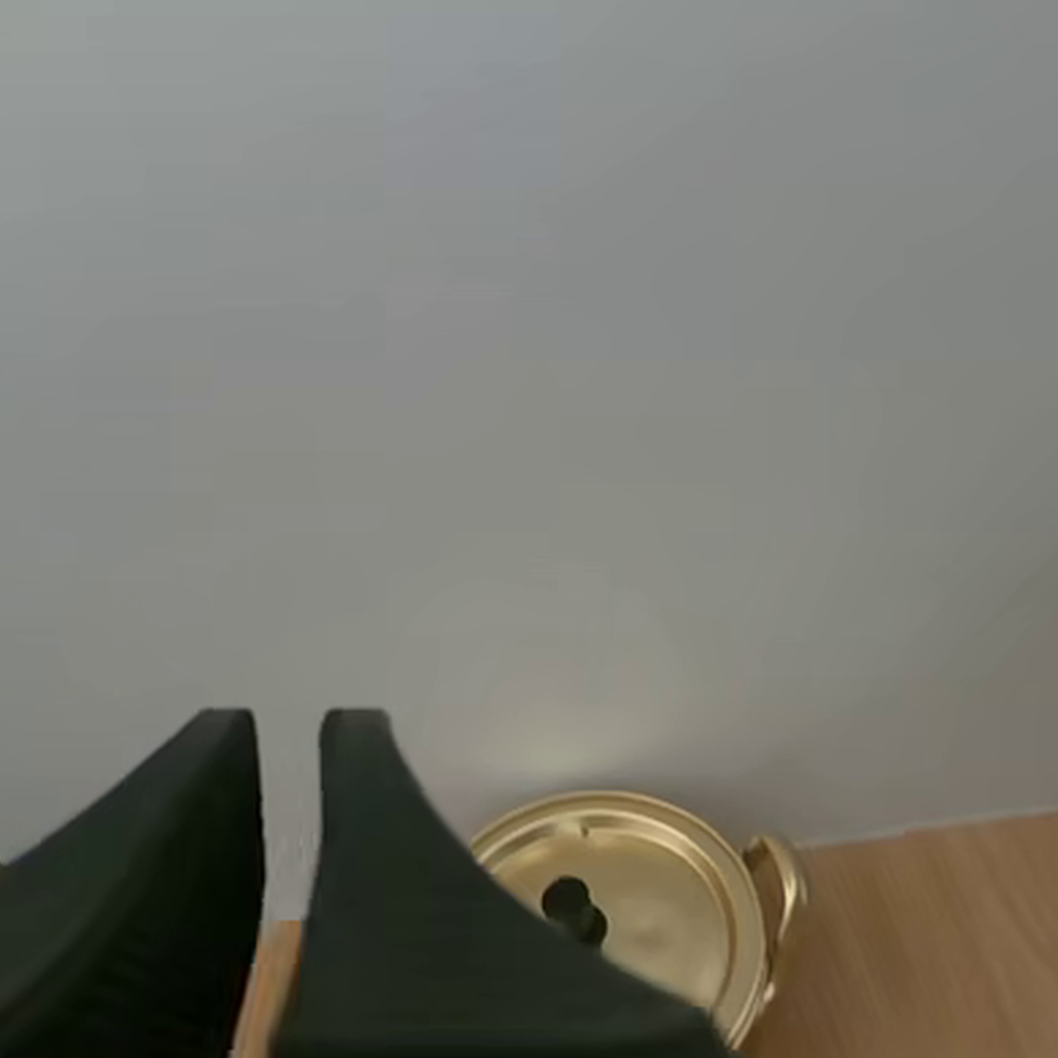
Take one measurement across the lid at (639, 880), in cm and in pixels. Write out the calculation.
Real size: about 13.8 cm
Endpoints: (529, 807), (767, 966)
Size in the image = sqrt((767 - 529)^2 + (966 - 807)^2) = 286 px
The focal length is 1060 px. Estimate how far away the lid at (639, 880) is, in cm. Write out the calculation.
Depth = focal length * real size / size in the image = 1060 * 13.8 / 286 = 51.1 cm
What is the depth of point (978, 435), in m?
0.429
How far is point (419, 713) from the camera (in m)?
0.553
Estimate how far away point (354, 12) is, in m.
0.341
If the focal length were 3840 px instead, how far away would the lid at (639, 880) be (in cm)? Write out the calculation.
Depth = focal length * real size / size in the image = 3840 * 13.8 / 286 = 185.3 cm
